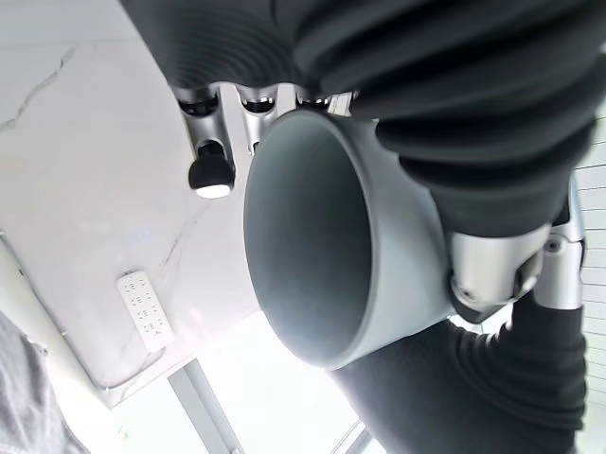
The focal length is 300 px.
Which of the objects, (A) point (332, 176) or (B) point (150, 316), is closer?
(A) point (332, 176)

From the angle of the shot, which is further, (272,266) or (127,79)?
(127,79)

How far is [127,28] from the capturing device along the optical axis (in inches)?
28.06

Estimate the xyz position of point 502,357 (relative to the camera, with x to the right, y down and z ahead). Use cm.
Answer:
(9.0, 5.3, 13.7)

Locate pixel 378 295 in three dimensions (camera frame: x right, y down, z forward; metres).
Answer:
(0.019, 0.014, 0.079)

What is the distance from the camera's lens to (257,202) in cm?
13.4

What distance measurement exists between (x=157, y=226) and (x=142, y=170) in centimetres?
14.0

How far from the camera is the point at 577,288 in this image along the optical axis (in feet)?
0.415

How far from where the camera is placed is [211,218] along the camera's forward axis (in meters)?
0.840

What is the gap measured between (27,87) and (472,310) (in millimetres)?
868

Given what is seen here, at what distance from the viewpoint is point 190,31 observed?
64 millimetres

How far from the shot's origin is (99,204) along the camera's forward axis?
672 mm

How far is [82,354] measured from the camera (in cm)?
64.2

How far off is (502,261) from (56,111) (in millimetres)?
851

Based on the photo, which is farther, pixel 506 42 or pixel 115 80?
pixel 115 80

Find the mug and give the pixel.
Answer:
[312, 247]

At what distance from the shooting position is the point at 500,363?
0.136 m

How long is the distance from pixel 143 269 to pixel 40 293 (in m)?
0.192
